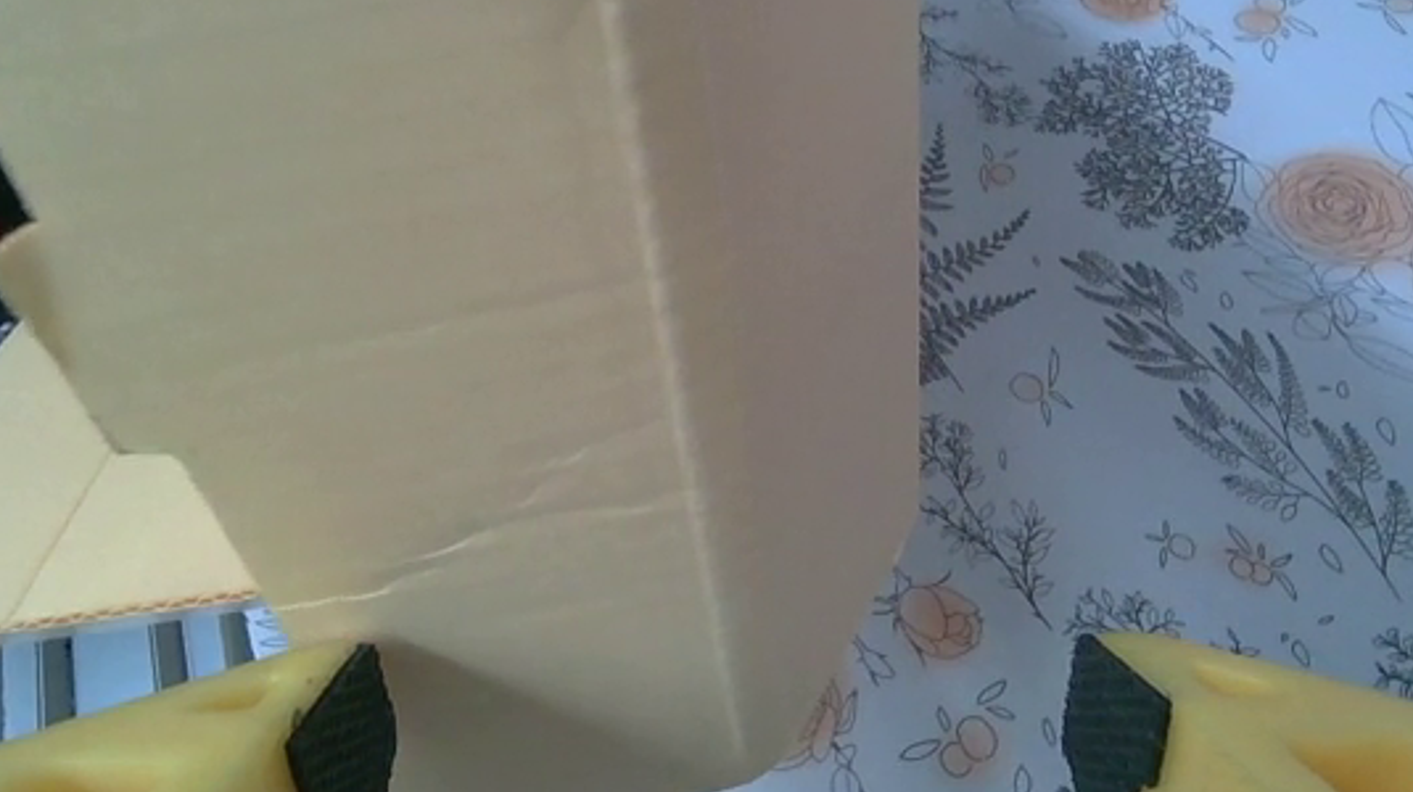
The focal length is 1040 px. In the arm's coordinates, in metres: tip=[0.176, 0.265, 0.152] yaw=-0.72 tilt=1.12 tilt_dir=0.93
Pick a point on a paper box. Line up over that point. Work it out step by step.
Paper box: at (460, 275)
Where the gripper would land: (735, 696)
Offset right in the image ≈ -0.012 m
Offset up in the image ≈ 0.016 m
Image right, in the arm's axes = (cos(yaw), sin(yaw)) = (cos(-0.72), sin(-0.72)) = (0.752, -0.659)
Image up, in the arm's axes = (-sin(yaw), cos(yaw)) = (0.659, 0.752)
Move = offset right × image right + offset up × image up = -0.012 × (0.752, -0.659) + 0.016 × (0.659, 0.752) = (0.002, 0.020) m
Target = tip + move = (0.176, 0.265) + (0.002, 0.020) = (0.178, 0.285) m
Distance to move = √(0.002² + 0.020²) = 0.02010 m
Already lined up (within 0.02 m)? 0.02010 ≥ 0.02, so no
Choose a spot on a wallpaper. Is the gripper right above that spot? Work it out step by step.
Wallpaper: at (1234, 175)
Where the gripper would land: (735, 696)
Offset right in the image ≈ 0.127 m
Offset up in the image ≈ 0.177 m
Image right, in the arm's axes = (cos(yaw), sin(yaw)) = (cos(-0.72), sin(-0.72)) = (0.752, -0.659)
Image up, in the arm's axes = (-sin(yaw), cos(yaw)) = (0.659, 0.752)
Move = offset right × image right + offset up × image up = 0.127 × (0.752, -0.659) + 0.177 × (0.659, 0.752) = (0.212, 0.049) m
Target = tip + move = (0.176, 0.265) + (0.212, 0.049) = (0.388, 0.314) m
Distance to move = √(0.212² + 0.049²) = 0.218 m
Lined up (within 0.02 m)? 0.218 ≥ 0.02, so no
